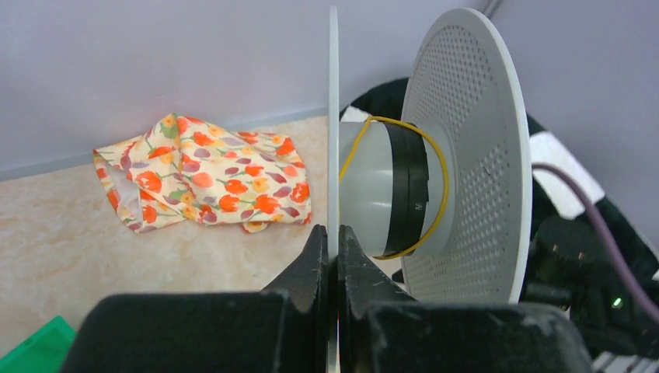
Question: Does pixel (x=629, y=155) sit beyond the 100 cm mark from the camera? (Y/N)
Answer: N.

Question: Depth reading at pixel (x=350, y=83) (cm)?
Answer: 82.4

Question: Is pixel (x=519, y=178) in front of pixel (x=111, y=89), as seen from the camera? (Y/N)
Answer: Y.

